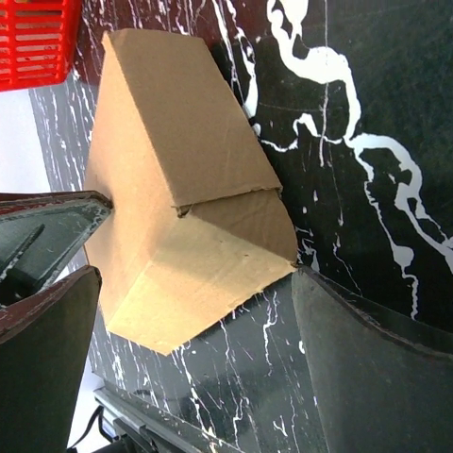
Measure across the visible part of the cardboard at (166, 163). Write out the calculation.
True span ≈ 15.2 cm
Endpoints: (127, 29), (213, 323)
Apparent span = sqrt((213 - 127)^2 + (323 - 29)^2) = 306 px
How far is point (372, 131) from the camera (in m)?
0.117
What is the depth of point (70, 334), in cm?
11.4
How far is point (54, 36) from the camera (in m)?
0.372
